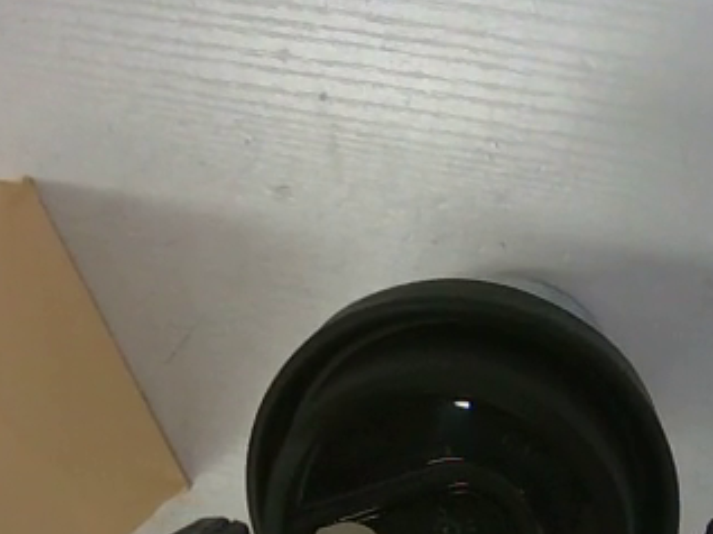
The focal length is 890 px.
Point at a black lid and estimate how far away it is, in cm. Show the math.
Location: (465, 476)
Edge pixels: (249, 488), (676, 488)
Size in the image = 676 - 249 = 427 px
True size ~ 8.3 cm
Distance = focal length * true size / size in the image = 890 * 8.3 / 427 = 17.3 cm
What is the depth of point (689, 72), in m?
0.234
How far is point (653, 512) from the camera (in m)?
0.166
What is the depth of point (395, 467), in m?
0.165
